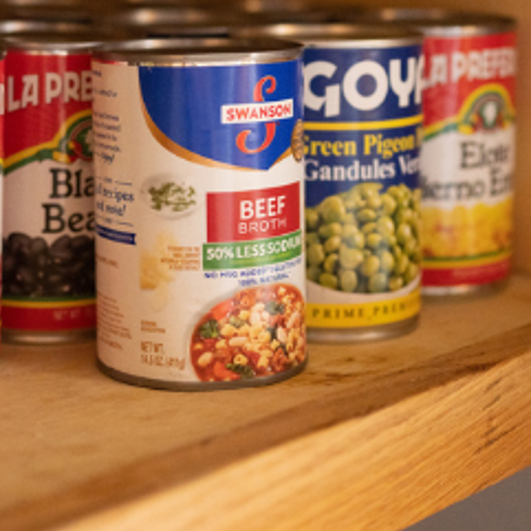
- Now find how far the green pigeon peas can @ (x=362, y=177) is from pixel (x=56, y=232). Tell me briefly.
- Roughly 0.114 m.
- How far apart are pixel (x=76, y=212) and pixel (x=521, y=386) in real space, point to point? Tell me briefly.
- Just about 0.170 m.
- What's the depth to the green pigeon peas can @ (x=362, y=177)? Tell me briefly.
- Its depth is about 0.730 m.
